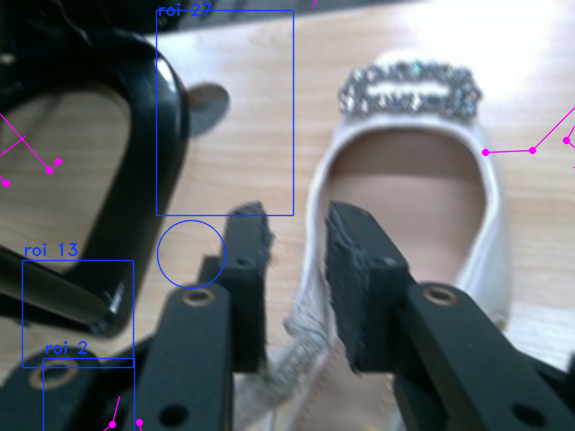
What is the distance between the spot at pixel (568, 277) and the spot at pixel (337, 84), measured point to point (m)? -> 0.153
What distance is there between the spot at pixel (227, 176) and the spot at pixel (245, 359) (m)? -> 0.162
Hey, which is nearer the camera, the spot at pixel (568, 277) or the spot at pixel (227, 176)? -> spot at pixel (568, 277)
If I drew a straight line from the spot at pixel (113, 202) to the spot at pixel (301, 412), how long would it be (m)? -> 0.157
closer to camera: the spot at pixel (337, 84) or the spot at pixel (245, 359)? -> spot at pixel (245, 359)
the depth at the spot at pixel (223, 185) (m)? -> 0.226
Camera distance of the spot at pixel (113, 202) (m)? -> 0.228
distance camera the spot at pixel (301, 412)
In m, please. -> 0.159
